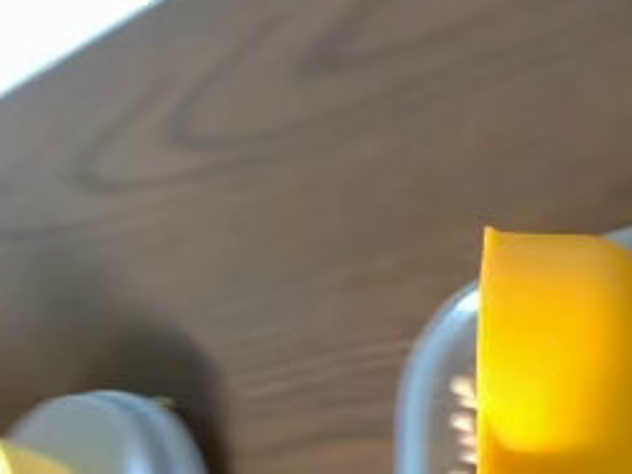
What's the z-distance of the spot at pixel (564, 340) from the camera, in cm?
11.6 cm.
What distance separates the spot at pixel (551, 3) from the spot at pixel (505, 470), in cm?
27.4 cm.
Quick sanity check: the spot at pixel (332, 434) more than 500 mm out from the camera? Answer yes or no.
No.
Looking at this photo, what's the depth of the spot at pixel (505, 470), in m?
0.110 m.
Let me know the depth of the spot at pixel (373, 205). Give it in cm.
37.1 cm.
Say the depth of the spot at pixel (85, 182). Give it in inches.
21.4 in.
